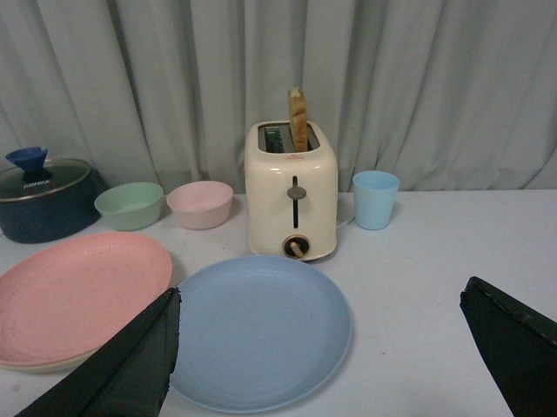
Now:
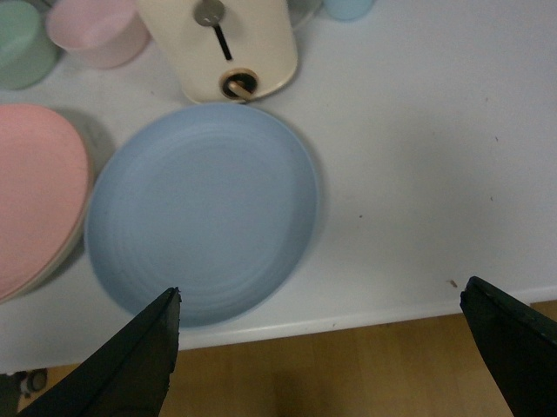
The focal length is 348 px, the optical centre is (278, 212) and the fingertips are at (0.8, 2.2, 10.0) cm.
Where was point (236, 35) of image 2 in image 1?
[305, 212]
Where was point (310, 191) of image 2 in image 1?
[343, 328]
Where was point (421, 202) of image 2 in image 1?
[436, 350]
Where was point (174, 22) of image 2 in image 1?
[270, 196]
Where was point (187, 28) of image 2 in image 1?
[277, 201]
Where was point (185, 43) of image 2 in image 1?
[270, 211]
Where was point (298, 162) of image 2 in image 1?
[335, 307]
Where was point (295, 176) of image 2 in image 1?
[331, 314]
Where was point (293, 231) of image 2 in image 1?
[326, 354]
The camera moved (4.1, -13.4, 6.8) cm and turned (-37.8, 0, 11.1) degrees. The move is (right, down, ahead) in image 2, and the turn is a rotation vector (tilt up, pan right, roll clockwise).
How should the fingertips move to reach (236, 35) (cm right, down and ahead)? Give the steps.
In image 1: (305, 212)
Lens distortion: small
Without the rotation = (305, 212) rotated by (37.8, 0, -11.1) degrees = (285, -64)
Disparity in y = -64 − 35 = -99 px
Pixels from centre = -64 − 212 = -276 px
Depth = (focal length × move down − pixels from centre × move ahead) ÷ disparity = (348 × (-13.4) − (-276) × 6.8) ÷ (-99) = (-4663.2 − (-1876.8)) ÷ (-99) = -2786.4 ÷ (-99) = 28.1 cm
Right of the camera ≈ -3.5 cm
Down from the camera ≈ -14.5 cm
Offset = (right, down, depth) − fingertips = (-3.5, -14.5, 28.1) − (0.8, 2.2, 10.0) = (-4.3, -16.7, 18.1) cm
Between the fingers? no
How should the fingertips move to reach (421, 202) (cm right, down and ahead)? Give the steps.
In image 1: (436, 350)
Lens distortion: small
Without the rotation = (436, 350) rotated by (37.8, 0, -11.1) degrees = (436, 79)
Disparity in y = 79 − 202 = -123 px
Pixels from centre = 79 − 212 = -133 px
Depth = (focal length × move down − pixels from centre × move ahead) ÷ disparity = (348 × (-13.4) − (-133) × 6.8) ÷ (-123) = (-4663.2 − (-904.4)) ÷ (-123) = -3758.8 ÷ (-123) = 30.6 cm
Right of the camera = (x − centre x) × depth ÷ focal length = (421 − 278) × 30.6 ÷ 348 = 12.6 cm
Down from the camera = (y − centre y) × depth ÷ focal length = (202 − 212) × 30.6 ÷ 348 = -0.9 cm
Offset = (right, down, depth) − fingertips = (12.6, -0.9, 30.6) − (0.8, 2.2, 10.0) = (11.8, -3.1, 20.6) cm
Between the fingers? no
